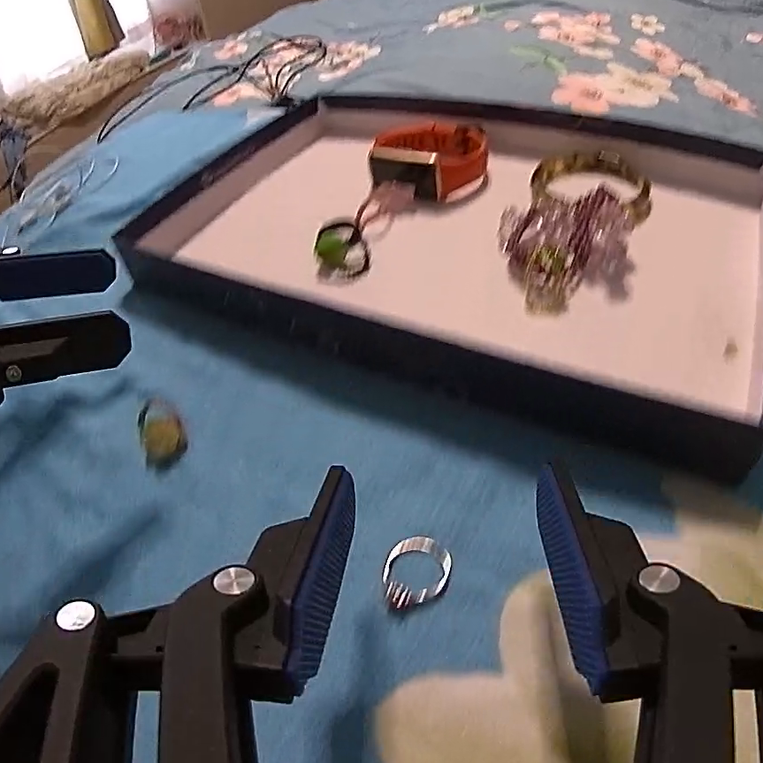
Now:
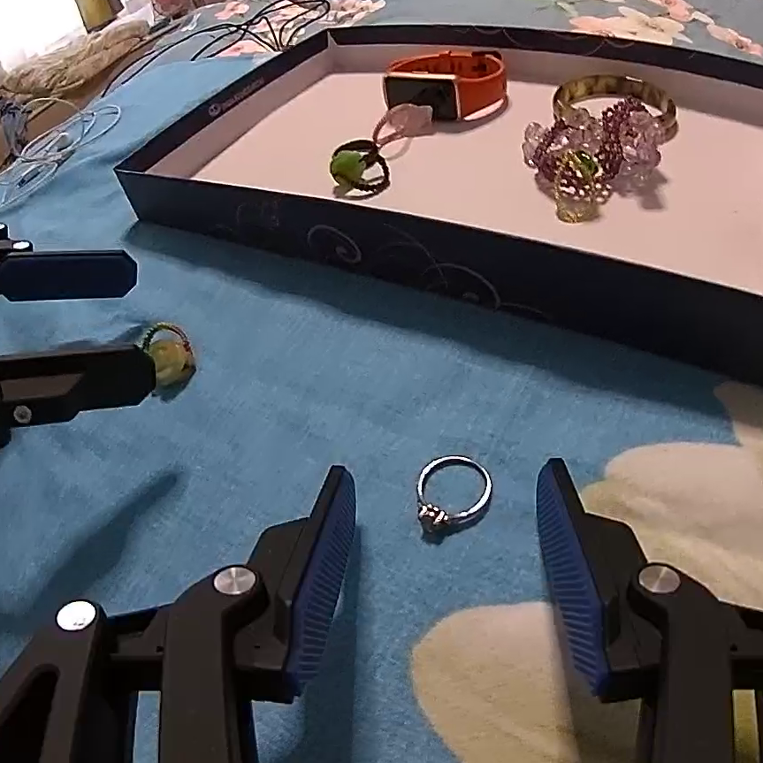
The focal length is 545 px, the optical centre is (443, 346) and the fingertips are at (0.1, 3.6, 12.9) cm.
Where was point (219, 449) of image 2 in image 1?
[207, 522]
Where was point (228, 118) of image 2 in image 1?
[220, 186]
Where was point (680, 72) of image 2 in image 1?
[657, 149]
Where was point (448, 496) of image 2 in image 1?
[411, 578]
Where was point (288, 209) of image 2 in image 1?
[273, 295]
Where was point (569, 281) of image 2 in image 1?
[531, 380]
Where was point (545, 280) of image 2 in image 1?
[509, 379]
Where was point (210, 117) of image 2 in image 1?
[203, 185]
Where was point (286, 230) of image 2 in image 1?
[271, 314]
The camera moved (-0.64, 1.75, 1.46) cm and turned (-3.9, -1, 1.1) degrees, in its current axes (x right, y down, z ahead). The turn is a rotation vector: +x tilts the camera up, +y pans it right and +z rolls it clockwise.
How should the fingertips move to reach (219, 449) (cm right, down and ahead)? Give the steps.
Match in image 1: (207, 522)
Lens distortion: too large to triangulate
Estimated depth ≈ 14.9 cm
Right of the camera ≈ -6.6 cm
Down from the camera ≈ 3.0 cm
Offset = (right, down, depth) − fingertips = (-6.6, 3.0, 14.9) − (0.1, 3.6, 12.9) = (-6.7, -0.6, 2.0) cm
Between the fingers? no
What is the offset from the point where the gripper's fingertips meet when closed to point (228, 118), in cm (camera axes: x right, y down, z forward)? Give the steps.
Match in image 1: (220, 186)
Lens distortion: too large to triangulate
Estimated depth ≈ 27.4 cm
Right of the camera ≈ -12.3 cm
Down from the camera ≈ -13.0 cm
Offset = (right, down, depth) − fingertips = (-12.3, -13.0, 27.4) − (0.1, 3.6, 12.9) = (-12.4, -16.6, 14.5) cm
Between the fingers? no
